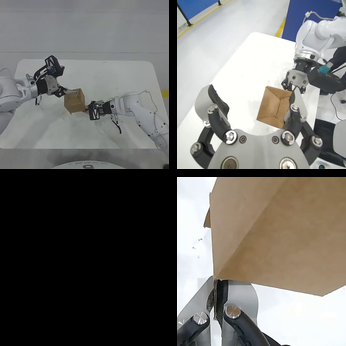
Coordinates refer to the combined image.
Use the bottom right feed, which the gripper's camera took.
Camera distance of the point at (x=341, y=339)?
about 309 millimetres
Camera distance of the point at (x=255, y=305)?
about 97 millimetres
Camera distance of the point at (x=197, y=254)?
about 252 millimetres
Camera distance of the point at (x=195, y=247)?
about 255 millimetres
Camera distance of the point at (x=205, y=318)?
about 77 millimetres
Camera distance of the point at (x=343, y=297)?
about 351 millimetres
